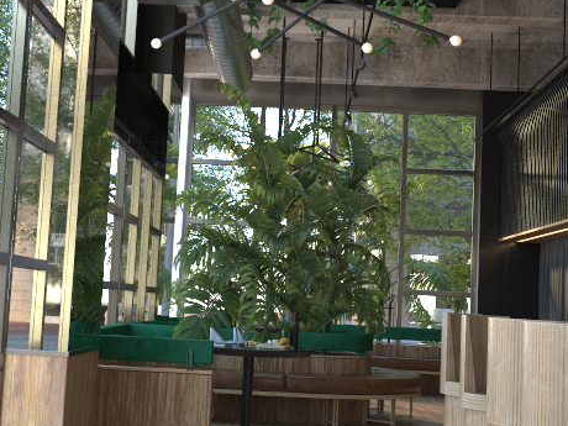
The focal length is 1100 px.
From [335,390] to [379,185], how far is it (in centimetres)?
539

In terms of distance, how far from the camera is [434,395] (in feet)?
46.6

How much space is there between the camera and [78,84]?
261 inches

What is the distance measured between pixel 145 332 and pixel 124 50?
268cm

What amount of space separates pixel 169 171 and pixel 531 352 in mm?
7063

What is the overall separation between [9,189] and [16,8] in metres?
1.11

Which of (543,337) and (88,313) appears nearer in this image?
(543,337)

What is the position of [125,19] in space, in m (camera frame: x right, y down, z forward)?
(-1.47, -1.79, 10.02)

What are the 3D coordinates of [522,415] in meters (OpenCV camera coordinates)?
(0.92, 0.78, 4.30)

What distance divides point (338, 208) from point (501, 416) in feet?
20.7

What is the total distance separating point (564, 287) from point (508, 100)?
9.77 ft

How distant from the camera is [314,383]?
387 inches

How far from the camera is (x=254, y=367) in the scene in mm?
10341

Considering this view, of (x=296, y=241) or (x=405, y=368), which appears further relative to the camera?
(x=405, y=368)

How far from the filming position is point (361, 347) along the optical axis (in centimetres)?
1056

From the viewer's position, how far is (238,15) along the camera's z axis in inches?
387

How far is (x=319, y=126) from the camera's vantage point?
1168cm

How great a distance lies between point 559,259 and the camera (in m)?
13.1

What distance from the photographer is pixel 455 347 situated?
6823 millimetres

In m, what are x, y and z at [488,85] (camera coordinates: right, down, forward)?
(2.61, -1.63, 14.04)

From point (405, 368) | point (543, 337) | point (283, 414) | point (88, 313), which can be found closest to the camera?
point (543, 337)

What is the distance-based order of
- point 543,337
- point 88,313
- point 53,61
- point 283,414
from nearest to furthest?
1. point 543,337
2. point 53,61
3. point 88,313
4. point 283,414

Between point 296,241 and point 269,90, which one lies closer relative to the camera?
point 296,241
